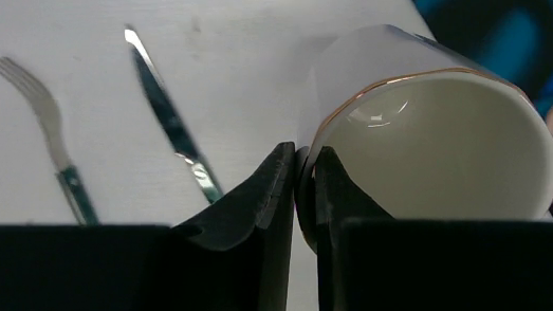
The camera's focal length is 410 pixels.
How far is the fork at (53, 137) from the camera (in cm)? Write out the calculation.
Actual size: about 13.4 cm
Endpoints: (7, 57), (92, 206)
Size in pixels = sqrt((92 - 7)^2 + (206 - 57)^2) = 172 px
Distance = focal length * actual size / size in pixels = 410 * 13.4 / 172 = 31.9 cm
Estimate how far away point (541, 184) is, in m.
0.15
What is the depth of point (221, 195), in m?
0.35
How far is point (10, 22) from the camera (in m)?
0.31
